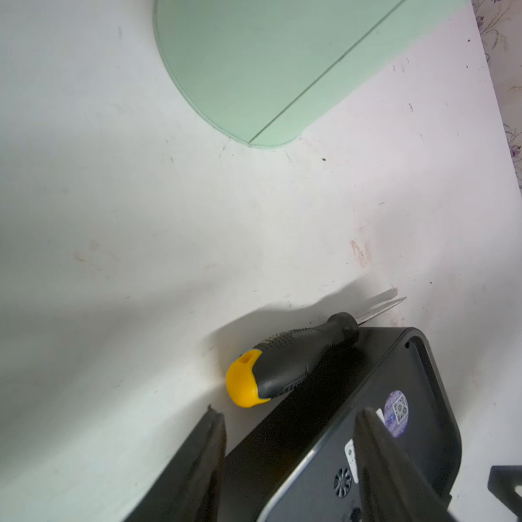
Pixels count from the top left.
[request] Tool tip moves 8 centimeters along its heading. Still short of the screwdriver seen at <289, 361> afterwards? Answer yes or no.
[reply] No.
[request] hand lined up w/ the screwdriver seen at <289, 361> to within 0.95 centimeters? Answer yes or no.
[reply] No.
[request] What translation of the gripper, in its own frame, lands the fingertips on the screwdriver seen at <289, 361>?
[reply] Left: 0.2 centimeters, down: 2.1 centimeters, forward: 4.6 centimeters.
